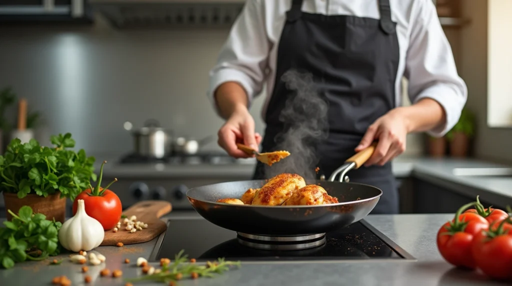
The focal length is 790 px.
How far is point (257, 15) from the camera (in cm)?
173.1
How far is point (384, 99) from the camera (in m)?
1.676
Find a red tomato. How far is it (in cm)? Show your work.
Position in the image: (101, 204)
Edge pixels: (89, 189), (115, 225)
Size in pixels = √((115 − 89)² + (225 − 189)²) = 44 px
Real size ≈ 6.9 cm
Depth = focal length × real size / size in pixels = 790 × 6.9 / 44 = 123.9 cm
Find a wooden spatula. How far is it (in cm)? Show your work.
Position in the image: (264, 156)
Edge pixels: (236, 146), (289, 155)
Size in pixels = √((289 − 236)² + (155 − 146)²) = 54 px
Real size ≈ 9.2 cm
Depth = focal length × real size / size in pixels = 790 × 9.2 / 54 = 134.6 cm
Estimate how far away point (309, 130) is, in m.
1.652
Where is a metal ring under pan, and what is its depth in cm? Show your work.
Position in the image: (281, 237)
Edge pixels: (237, 233), (324, 235)
Size in pixels = √((324 − 237)² + (235 − 233)²) = 87 px
Real size ≈ 12.8 cm
Depth = focal length × real size / size in pixels = 790 × 12.8 / 87 = 116.2 cm
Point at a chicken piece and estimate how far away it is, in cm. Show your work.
Position in the image: (278, 190)
Edge pixels: (252, 203), (302, 177)
Size in pixels = √((302 − 252)² + (203 − 177)²) = 56 px
Real size ≈ 8.6 cm
Depth = focal length × real size / size in pixels = 790 × 8.6 / 56 = 121.3 cm
